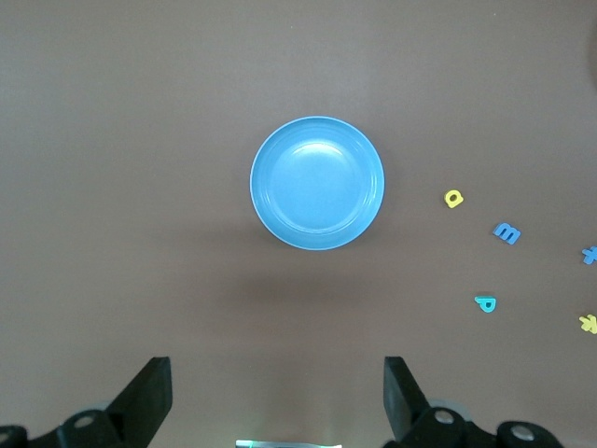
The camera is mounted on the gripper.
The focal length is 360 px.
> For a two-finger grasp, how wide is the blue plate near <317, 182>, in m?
Close to 0.199m.
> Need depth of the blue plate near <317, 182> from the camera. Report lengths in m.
It's about 0.551m away.
